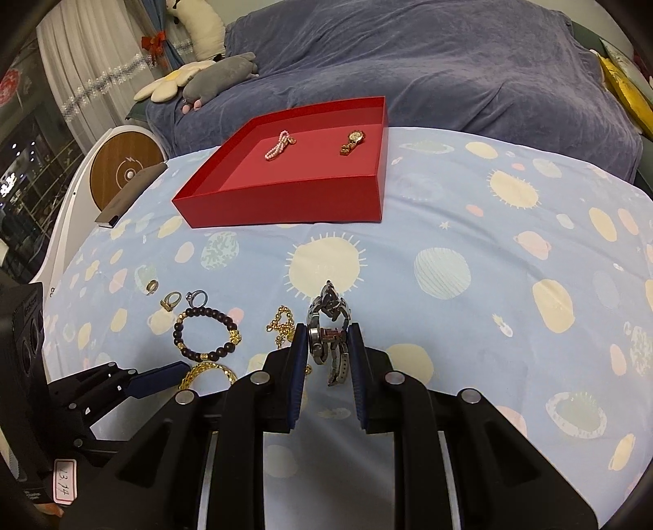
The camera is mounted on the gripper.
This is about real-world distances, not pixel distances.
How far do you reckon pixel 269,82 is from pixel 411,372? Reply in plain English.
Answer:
Straight-line distance, pixel 269,82 to pixel 411,372: 1.111 m.
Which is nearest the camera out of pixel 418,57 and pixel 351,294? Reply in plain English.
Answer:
Measured from the camera, the closer of pixel 418,57 and pixel 351,294 is pixel 351,294.
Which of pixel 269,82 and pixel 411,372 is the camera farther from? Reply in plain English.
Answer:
From the camera's viewpoint, the farther of pixel 269,82 and pixel 411,372 is pixel 269,82.
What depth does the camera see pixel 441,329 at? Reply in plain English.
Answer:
The picture puts pixel 441,329 at a depth of 0.152 m.
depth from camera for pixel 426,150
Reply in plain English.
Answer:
Pixel 426,150 appears at a camera distance of 0.283 m.
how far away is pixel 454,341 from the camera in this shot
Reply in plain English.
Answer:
Measured from the camera, pixel 454,341 is 0.144 m away.
